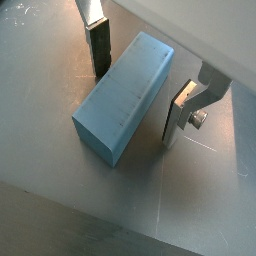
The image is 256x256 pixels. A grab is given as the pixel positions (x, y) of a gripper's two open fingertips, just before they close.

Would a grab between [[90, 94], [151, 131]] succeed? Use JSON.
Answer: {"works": true}

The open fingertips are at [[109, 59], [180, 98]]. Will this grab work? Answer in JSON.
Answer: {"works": true}

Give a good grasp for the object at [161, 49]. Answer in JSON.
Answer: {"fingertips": [[89, 78], [170, 126]]}

